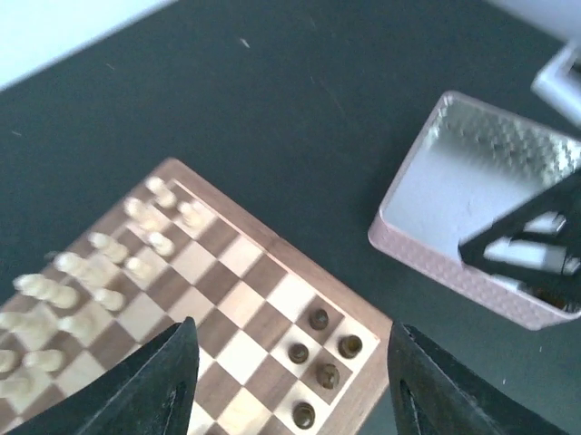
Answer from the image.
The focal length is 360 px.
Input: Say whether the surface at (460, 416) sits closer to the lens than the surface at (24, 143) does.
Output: yes
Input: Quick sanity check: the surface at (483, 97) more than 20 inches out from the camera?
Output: no
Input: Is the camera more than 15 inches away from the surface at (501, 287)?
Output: no
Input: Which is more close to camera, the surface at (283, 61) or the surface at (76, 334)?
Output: the surface at (76, 334)
